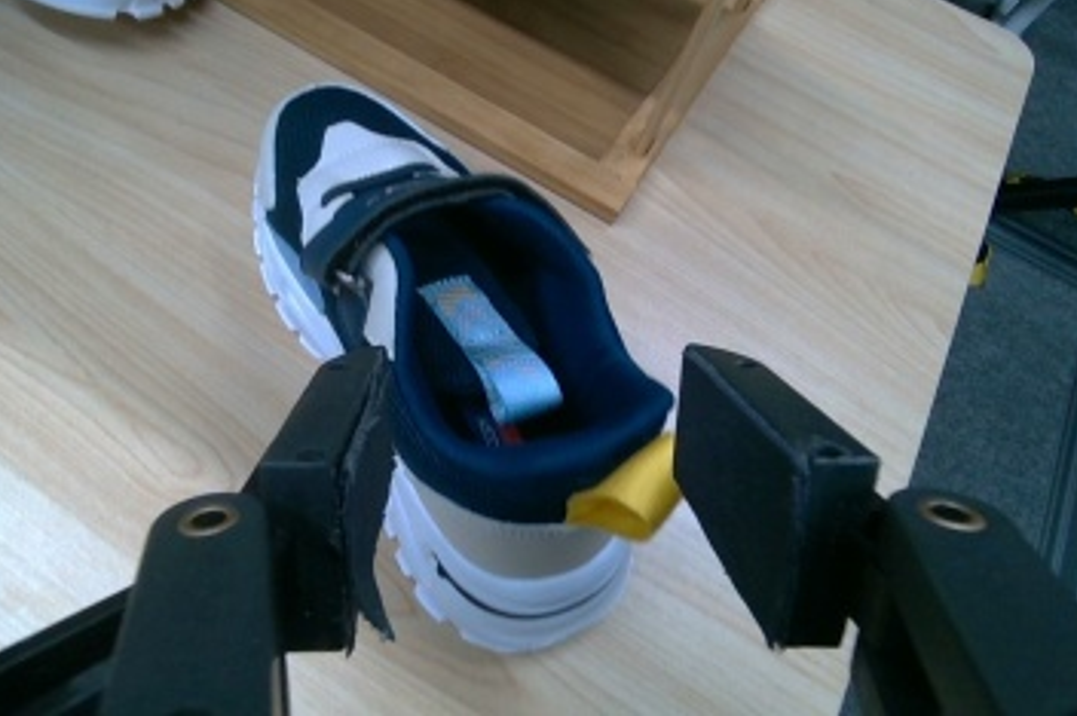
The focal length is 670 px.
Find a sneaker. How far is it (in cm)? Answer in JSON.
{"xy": [509, 331], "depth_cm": 21.1}
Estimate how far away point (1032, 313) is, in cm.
111.8
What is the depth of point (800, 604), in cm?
7.5
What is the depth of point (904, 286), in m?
0.31
